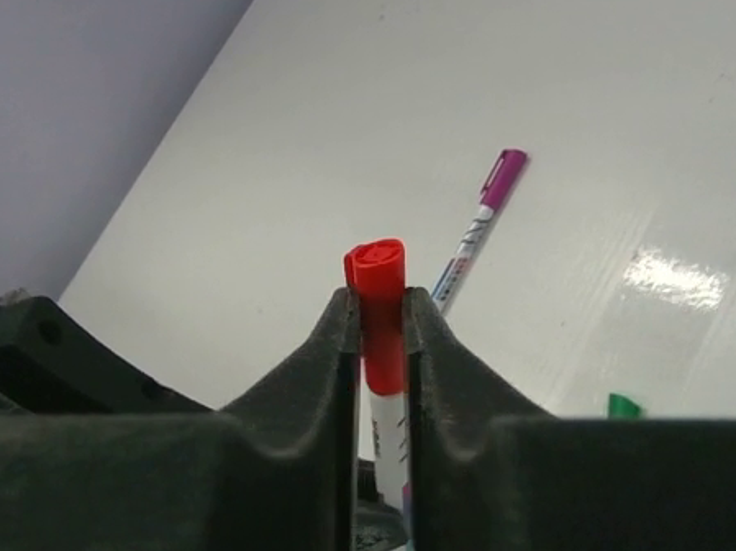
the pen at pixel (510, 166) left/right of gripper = right
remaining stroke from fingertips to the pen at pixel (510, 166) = 195 mm
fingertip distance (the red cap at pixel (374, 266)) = 16 mm
